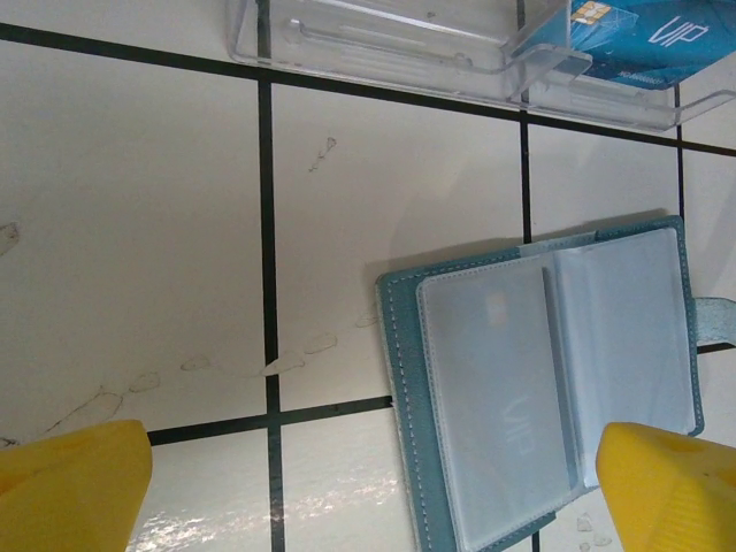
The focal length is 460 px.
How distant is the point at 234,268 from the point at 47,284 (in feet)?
0.144

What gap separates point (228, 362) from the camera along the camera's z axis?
0.126 metres

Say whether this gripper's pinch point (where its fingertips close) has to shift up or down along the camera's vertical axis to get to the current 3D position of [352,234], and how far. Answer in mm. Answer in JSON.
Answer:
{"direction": "up", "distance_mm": 48}

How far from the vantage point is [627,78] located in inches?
7.45

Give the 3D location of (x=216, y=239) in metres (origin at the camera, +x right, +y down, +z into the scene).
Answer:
(-0.041, -0.011, 0.125)

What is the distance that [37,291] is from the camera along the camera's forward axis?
107 millimetres

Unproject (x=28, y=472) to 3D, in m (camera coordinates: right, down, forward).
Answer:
(-0.053, 0.030, 0.070)

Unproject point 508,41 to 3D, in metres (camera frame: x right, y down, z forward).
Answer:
(0.052, -0.087, 0.165)

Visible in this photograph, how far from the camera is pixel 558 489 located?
0.167 meters

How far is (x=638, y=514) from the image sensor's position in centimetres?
8.0

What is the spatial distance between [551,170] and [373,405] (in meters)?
0.114

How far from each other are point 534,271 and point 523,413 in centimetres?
5.0

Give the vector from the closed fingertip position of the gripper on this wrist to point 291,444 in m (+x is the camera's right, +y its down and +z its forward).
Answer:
(-0.023, 0.014, 0.039)

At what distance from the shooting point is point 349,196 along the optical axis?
0.465ft

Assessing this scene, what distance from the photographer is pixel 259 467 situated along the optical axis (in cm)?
12.9

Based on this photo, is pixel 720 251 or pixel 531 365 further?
pixel 720 251

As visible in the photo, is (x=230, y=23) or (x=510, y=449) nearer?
(x=230, y=23)

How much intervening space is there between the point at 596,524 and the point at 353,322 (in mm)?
141

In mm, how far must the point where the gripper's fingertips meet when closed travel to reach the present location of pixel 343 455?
51

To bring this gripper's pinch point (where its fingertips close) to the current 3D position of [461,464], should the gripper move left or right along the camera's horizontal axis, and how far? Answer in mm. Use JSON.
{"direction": "right", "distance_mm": 30}

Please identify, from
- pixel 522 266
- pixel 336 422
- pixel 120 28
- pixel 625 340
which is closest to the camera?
pixel 120 28

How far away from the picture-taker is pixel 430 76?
0.154 m

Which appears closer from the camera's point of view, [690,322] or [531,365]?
[531,365]

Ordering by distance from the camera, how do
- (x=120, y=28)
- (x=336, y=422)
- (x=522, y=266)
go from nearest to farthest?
1. (x=120, y=28)
2. (x=336, y=422)
3. (x=522, y=266)

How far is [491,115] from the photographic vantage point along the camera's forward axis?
166 millimetres

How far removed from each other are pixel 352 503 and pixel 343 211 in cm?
9.1

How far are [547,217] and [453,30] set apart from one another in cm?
7.8
